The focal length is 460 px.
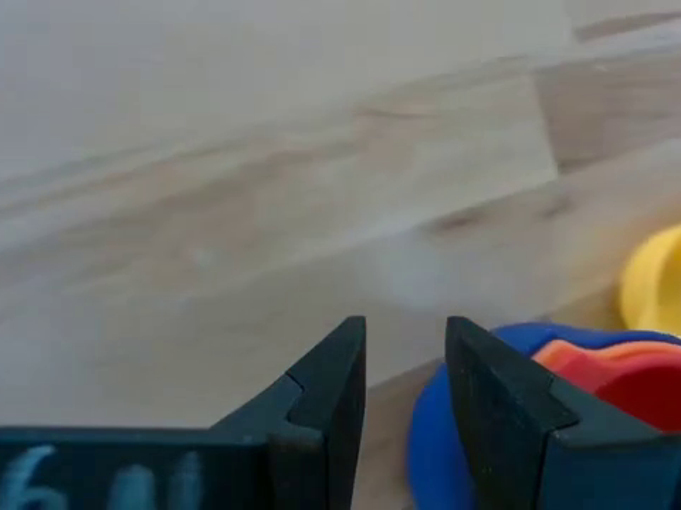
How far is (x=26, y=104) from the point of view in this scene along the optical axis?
0.12 meters

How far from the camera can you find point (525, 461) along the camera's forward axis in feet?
0.21

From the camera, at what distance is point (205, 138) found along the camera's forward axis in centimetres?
13.3

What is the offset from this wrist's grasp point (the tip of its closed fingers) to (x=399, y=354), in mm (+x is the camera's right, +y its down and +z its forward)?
(2, 12, 37)

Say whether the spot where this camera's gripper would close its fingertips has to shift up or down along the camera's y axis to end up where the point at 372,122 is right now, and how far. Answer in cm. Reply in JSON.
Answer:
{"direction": "up", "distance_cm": 6.1}

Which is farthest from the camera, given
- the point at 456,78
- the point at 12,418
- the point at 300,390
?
the point at 456,78

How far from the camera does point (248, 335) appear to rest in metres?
0.14

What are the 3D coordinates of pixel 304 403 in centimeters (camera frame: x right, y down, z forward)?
(-0.5, 2.1, 6.5)

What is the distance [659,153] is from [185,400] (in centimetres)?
18.8

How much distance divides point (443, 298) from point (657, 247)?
0.07 meters

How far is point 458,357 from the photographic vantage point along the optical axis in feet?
0.30

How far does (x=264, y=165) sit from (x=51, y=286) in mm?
65

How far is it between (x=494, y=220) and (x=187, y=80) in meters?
0.10

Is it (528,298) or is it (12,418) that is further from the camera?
(528,298)

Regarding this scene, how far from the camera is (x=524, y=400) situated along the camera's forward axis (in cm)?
6.5

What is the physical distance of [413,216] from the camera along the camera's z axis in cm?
14.6

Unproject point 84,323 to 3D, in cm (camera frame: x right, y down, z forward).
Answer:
(-6.8, 1.8, 12.7)

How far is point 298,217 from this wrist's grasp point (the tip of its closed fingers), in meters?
0.05

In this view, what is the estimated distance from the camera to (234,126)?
0.13 m

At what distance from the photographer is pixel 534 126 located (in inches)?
6.12

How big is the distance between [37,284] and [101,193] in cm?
2.9

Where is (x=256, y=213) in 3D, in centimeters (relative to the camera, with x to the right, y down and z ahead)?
(-2.4, -1.2, 13.6)

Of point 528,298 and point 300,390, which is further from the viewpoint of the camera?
point 528,298

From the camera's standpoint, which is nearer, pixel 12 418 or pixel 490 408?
pixel 490 408

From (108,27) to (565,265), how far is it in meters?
0.16

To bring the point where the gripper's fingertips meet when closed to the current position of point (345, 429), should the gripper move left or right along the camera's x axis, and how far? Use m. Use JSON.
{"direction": "left", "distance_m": 0.017}

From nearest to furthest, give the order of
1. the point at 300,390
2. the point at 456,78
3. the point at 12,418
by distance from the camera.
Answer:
the point at 300,390
the point at 12,418
the point at 456,78
